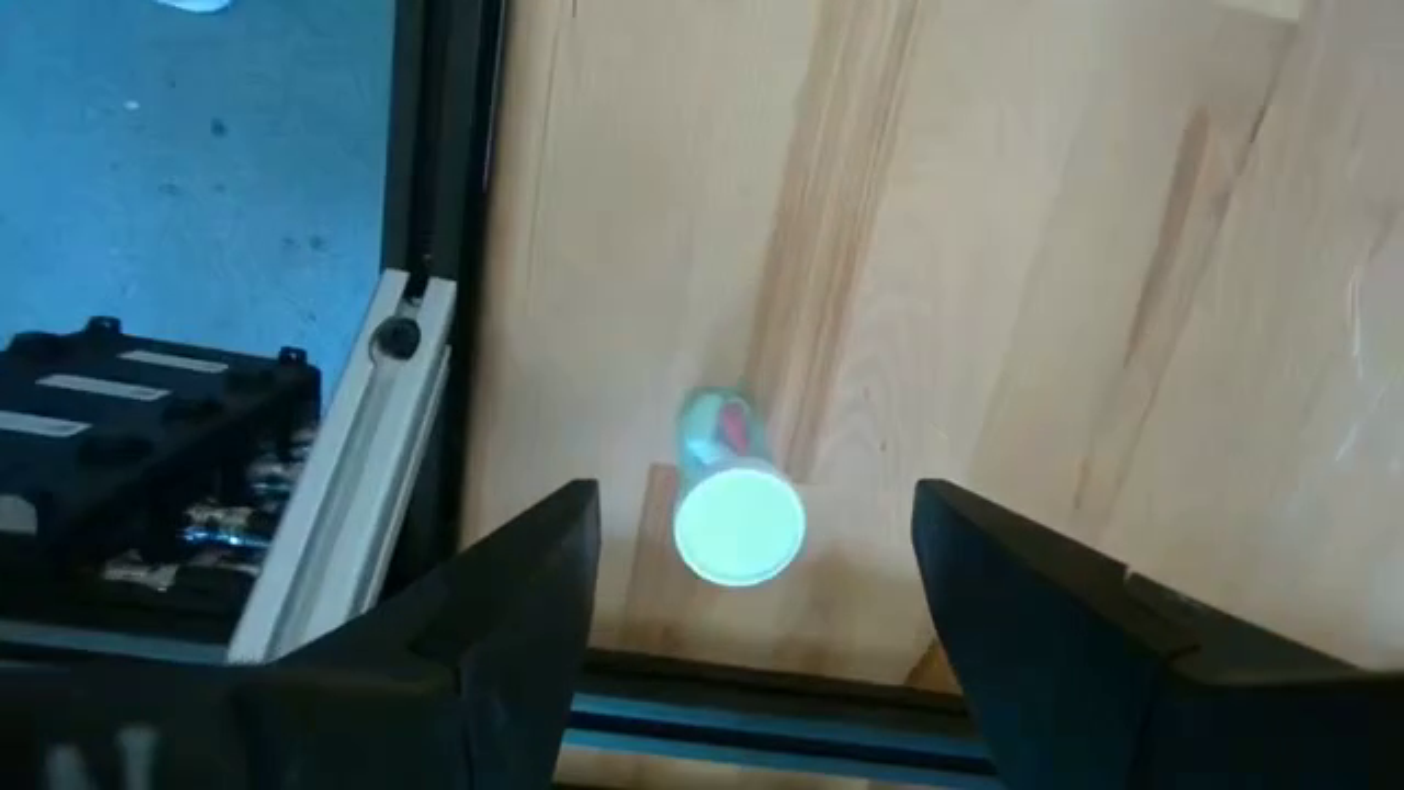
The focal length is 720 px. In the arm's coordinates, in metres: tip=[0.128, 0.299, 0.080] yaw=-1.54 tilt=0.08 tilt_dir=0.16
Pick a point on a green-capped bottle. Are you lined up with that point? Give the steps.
Green-capped bottle: at (738, 523)
Where the gripper would land: (742, 360)
Gap right in the picture ≈ -0.003 m
Gap up in the picture ≈ -0.017 m
Picture right, in the arm's axes = (cos(yaw), sin(yaw)) = (cos(-1.54), sin(-1.54)) = (0.031, -1.000)
Picture up, in the arm's axes = (-sin(yaw), cos(yaw)) = (1.000, 0.031)
Move = gap right * picture right + gap up * picture up = -0.003 * (0.031, -1.000) + (-0.017) * (1.000, 0.031) = (-0.017, 0.002) m
New position = tip + move = (0.128, 0.299) + (-0.017, 0.002) = (0.111, 0.301) m
Distance to move = sqrt((-0.017)^2 + 0.002^2) = 0.017 m
Lined up (within 0.02 m)? 0.017 < 0.02, so yes
